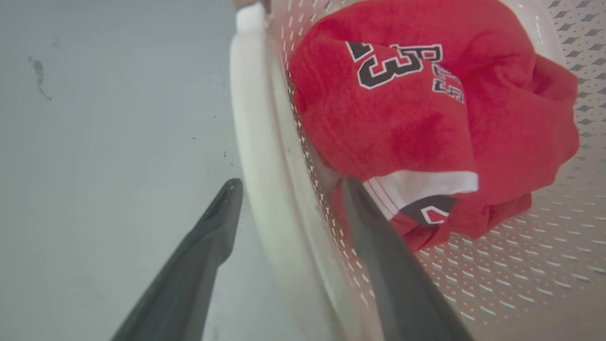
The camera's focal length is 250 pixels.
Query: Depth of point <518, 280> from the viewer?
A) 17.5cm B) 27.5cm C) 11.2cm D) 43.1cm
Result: A
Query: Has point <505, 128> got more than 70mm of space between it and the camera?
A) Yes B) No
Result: A
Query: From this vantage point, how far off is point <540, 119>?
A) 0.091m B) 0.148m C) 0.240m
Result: B
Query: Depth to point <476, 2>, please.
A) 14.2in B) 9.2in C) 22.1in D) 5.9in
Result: D
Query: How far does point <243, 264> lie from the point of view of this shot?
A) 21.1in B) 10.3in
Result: B
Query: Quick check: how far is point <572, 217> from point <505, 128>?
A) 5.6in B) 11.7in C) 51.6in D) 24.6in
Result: A
